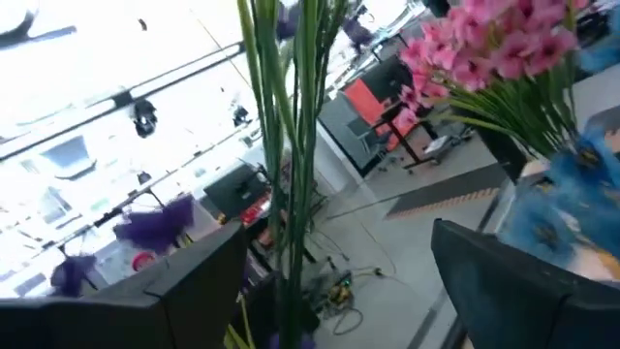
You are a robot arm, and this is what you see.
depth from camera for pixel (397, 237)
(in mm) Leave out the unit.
3010
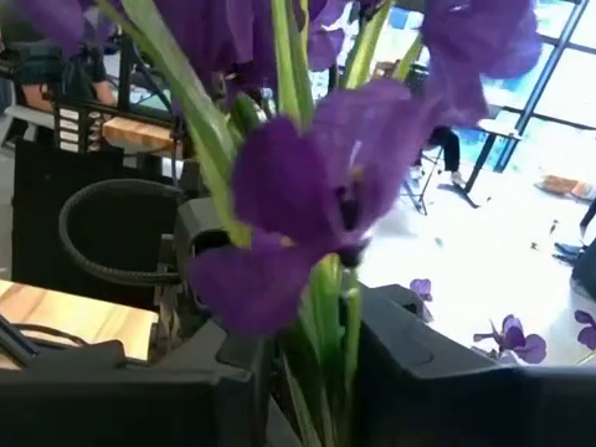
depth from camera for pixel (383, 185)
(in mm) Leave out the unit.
69
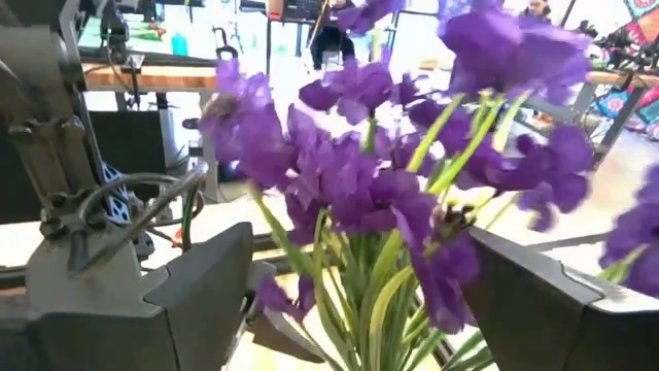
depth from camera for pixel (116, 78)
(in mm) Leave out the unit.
1171
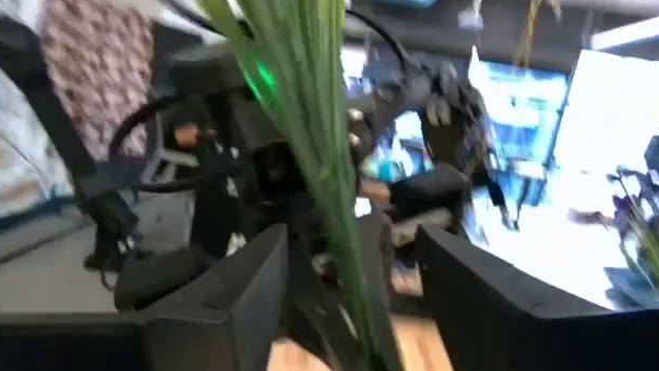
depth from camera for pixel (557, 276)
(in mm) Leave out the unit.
3069
